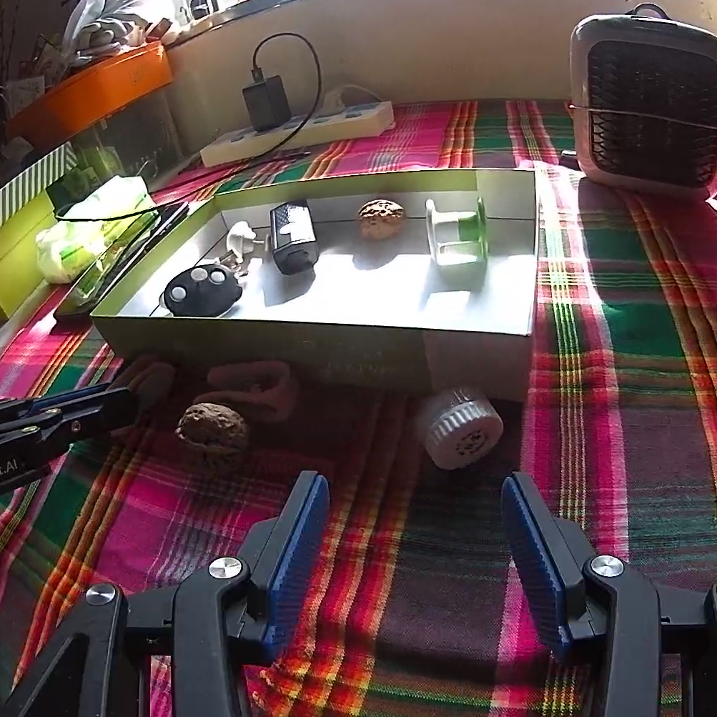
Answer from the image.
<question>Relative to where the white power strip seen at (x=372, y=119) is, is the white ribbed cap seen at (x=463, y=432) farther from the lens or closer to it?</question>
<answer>closer</answer>
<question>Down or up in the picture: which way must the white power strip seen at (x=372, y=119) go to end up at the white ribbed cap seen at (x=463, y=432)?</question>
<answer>down</answer>
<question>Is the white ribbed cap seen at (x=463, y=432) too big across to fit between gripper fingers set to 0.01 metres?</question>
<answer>yes</answer>
